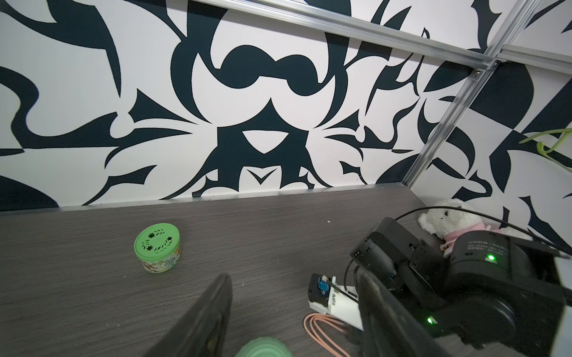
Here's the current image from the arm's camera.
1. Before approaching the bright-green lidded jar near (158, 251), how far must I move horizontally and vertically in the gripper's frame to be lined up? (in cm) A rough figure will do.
Left: 23 cm; down: 18 cm
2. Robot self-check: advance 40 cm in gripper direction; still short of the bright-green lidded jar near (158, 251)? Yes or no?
No
